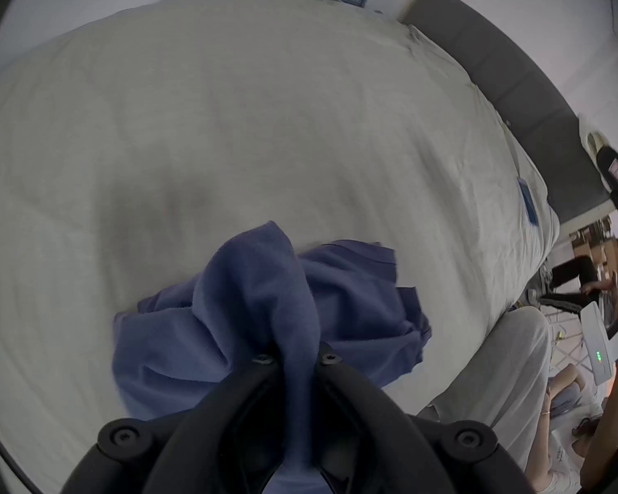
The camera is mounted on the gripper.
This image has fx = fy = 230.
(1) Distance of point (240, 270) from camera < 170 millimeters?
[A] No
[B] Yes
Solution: B
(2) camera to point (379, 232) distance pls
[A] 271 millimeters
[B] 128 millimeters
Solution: A
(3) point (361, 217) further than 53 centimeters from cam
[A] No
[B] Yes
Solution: A
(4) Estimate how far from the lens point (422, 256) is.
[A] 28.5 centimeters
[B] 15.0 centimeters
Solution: A
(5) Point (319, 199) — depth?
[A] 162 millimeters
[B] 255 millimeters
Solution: B
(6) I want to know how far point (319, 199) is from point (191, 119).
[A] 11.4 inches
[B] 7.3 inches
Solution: B
